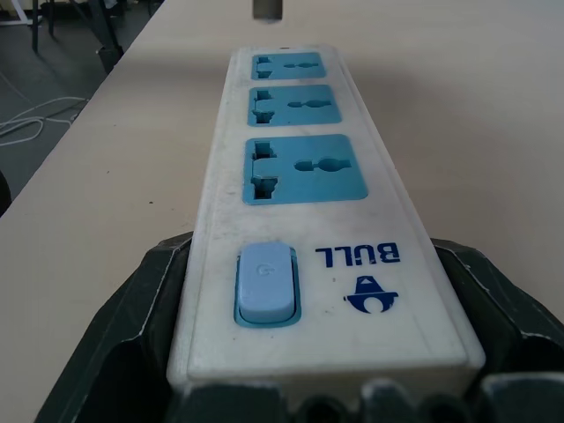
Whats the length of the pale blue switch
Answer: A ruler laid along the pale blue switch would read about 1.7 cm.
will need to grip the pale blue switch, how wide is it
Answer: A gripper closing on the pale blue switch needs an opening of about 1.0 cm.
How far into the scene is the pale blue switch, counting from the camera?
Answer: Relative to the camera, the pale blue switch sits at a depth of 6.7 cm.
